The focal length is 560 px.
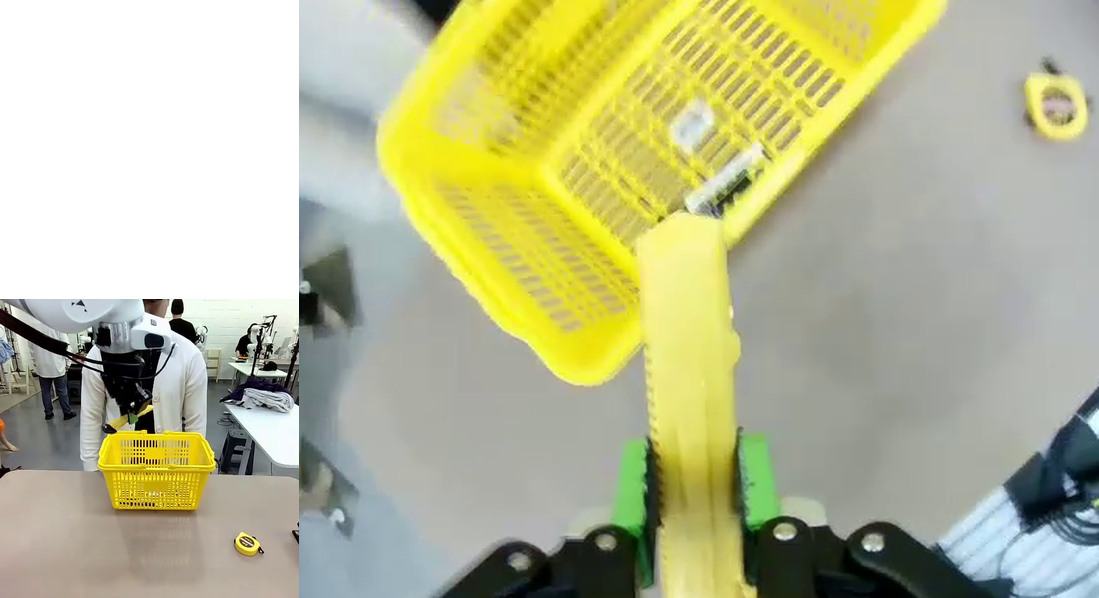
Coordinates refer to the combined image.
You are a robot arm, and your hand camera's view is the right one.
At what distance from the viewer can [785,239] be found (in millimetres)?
500

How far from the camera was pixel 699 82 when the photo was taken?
0.504 m

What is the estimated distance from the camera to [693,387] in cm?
15.9

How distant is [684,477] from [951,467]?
0.418m

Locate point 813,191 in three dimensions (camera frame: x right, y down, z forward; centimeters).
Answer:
(10.3, -9.7, 49.1)

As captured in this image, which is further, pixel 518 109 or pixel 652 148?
pixel 652 148

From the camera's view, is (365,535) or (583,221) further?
(365,535)

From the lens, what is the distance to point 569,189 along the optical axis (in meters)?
0.540

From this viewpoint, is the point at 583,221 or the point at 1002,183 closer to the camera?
the point at 1002,183

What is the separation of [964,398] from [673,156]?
0.352 meters

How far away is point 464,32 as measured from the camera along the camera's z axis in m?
0.359

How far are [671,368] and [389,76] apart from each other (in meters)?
0.534

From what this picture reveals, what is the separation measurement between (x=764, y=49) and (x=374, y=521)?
2152 millimetres

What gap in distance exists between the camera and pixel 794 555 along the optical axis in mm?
109

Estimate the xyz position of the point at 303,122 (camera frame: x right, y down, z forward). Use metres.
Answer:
(-0.433, -0.200, 0.488)

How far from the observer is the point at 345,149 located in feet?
1.783

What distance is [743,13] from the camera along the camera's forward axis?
489mm
